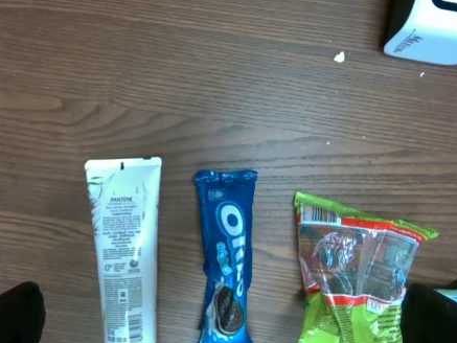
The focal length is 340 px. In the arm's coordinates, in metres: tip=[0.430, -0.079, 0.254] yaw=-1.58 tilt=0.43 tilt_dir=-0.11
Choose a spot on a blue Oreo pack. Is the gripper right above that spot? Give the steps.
Blue Oreo pack: at (224, 187)
Where the gripper would land: (204, 211)
Offset right in the picture ≈ 0.019 m
Offset up in the picture ≈ 0.023 m
Picture right, in the arm's axes = (cos(yaw), sin(yaw)) = (cos(-1.58), sin(-1.58)) = (-0.009, -1.000)
Picture up, in the arm's axes = (-sin(yaw), cos(yaw)) = (1.000, -0.009)
Move = offset right · picture right + offset up · picture up = 0.019 · (-0.009, -1.000) + 0.023 · (1.000, -0.009) = (0.023, -0.019) m
Goal = tip + move = (0.430, -0.079) + (0.023, -0.019) = (0.453, -0.098) m
Distance to move = √(0.023² + (-0.019)²) = 0.030 m
Lined up (within 0.02 m)? 0.030 ≥ 0.02, so no
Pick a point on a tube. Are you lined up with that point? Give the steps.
Tube: at (122, 180)
Where the gripper would land: (204, 211)
Offset right in the picture ≈ -0.082 m
Offset up in the picture ≈ 0.029 m
Picture right, in the arm's axes = (cos(yaw), sin(yaw)) = (cos(-1.58), sin(-1.58)) = (-0.009, -1.000)
Picture up, in the arm's axes = (-sin(yaw), cos(yaw)) = (1.000, -0.009)
Move = offset right · picture right + offset up · picture up = -0.082 · (-0.009, -1.000) + 0.029 · (1.000, -0.009) = (0.030, 0.082) m
Goal = tip + move = (0.430, -0.079) + (0.030, 0.082) = (0.460, 0.003) m
Distance to move = √(0.030² + 0.082²) = 0.087 m
Lined up (within 0.02 m)? 0.087 ≥ 0.02, so no
